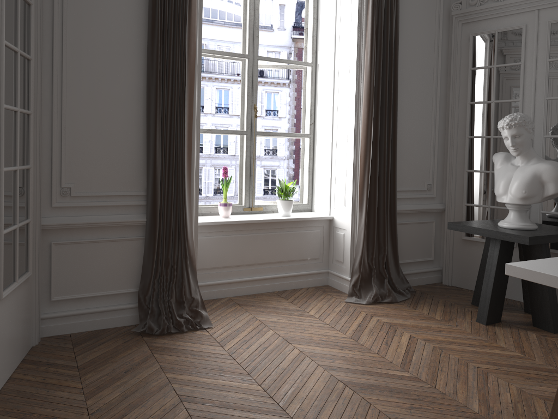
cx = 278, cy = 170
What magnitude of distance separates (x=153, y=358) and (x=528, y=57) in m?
3.97

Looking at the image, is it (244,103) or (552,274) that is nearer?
(552,274)

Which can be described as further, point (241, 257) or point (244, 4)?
point (244, 4)

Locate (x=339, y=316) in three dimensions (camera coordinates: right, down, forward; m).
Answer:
(0.49, 1.17, 3.88)

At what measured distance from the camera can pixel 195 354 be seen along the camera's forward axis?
307 cm

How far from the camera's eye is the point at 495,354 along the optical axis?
3.19 m

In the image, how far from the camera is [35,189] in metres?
3.10

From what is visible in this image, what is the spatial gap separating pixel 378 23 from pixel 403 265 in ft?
7.72

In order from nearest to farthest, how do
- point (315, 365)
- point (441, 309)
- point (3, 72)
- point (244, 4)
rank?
point (3, 72), point (315, 365), point (441, 309), point (244, 4)

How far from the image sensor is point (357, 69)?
4.43 m

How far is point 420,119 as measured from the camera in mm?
4822

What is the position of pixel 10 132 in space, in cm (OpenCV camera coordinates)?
(-148, -21, 265)

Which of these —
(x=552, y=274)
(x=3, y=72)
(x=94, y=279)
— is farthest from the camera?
(x=94, y=279)

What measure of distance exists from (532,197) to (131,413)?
3143mm

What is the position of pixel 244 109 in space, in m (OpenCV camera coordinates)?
(-0.34, -0.61, 4.80)

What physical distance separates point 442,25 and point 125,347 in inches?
162

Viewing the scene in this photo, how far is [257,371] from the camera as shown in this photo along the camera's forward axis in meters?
2.86

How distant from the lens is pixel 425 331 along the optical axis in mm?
3590

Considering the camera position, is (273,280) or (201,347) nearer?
(201,347)

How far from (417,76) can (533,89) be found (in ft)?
3.41

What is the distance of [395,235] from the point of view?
14.9 feet

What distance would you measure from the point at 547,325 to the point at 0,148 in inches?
153

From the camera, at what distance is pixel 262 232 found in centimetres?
446
